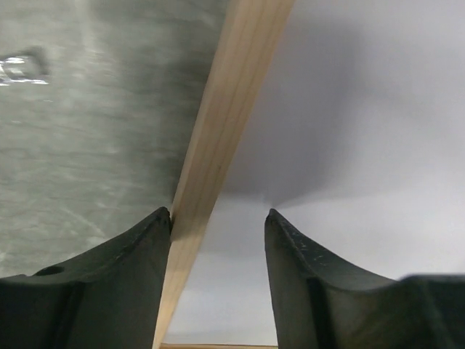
**Question:** The wooden strip at (256, 17) — how far ahead of the fingertips along the approach axis? Measure in centimetres. No need to be exact.
**Answer:** ~3 cm

**Question:** Please check if the fingers are aligned to the wooden strip at (256, 17) within 5.1 cm. Return a boolean.
**Answer:** false

